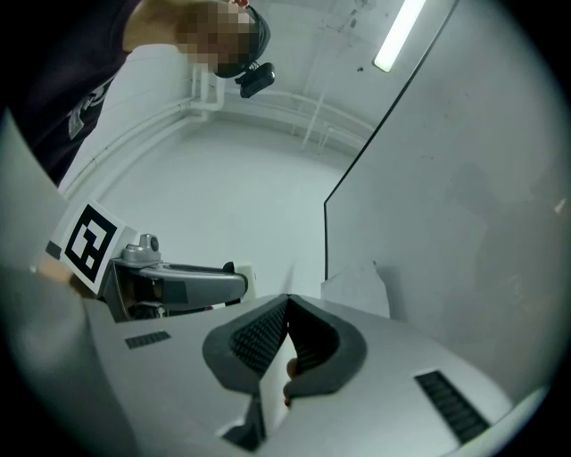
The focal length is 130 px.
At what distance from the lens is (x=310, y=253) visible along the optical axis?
89.3cm

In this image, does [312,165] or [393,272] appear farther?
[312,165]

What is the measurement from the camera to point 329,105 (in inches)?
50.10

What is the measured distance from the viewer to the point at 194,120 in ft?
3.708

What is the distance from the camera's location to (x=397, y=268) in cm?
21.7

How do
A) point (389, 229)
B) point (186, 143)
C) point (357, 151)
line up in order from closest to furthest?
point (389, 229) < point (186, 143) < point (357, 151)

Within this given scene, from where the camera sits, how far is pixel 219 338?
0.041 meters

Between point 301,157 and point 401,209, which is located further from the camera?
point 301,157

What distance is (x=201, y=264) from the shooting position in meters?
0.698

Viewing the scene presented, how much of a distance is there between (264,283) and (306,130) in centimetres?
199.1

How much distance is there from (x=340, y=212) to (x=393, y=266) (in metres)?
0.315

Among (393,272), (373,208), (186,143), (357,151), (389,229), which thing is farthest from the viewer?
(357,151)

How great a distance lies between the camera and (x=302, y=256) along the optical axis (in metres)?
0.871

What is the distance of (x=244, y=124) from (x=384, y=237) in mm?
2219

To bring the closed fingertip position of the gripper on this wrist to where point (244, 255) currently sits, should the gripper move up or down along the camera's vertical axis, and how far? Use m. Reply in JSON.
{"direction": "down", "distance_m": 0.112}

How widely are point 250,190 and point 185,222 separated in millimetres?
541

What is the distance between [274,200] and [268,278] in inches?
23.24

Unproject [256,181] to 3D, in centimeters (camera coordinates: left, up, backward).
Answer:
(25.4, 40.3, -111.1)

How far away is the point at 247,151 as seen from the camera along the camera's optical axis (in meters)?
1.308

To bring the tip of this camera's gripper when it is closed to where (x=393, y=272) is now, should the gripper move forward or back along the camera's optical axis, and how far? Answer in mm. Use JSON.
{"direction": "forward", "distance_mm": 118}

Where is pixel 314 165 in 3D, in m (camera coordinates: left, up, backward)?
(-0.324, 0.719, -1.444)

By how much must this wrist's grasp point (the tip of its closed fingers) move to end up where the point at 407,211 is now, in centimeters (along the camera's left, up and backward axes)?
(-25.7, 8.9, -11.6)

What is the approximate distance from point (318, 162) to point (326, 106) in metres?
0.722

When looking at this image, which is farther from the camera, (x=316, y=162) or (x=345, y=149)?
(x=345, y=149)

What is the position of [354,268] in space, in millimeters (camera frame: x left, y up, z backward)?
(-175, -101, -315)

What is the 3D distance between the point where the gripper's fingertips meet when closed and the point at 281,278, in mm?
710

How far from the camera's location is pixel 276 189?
1.115 meters
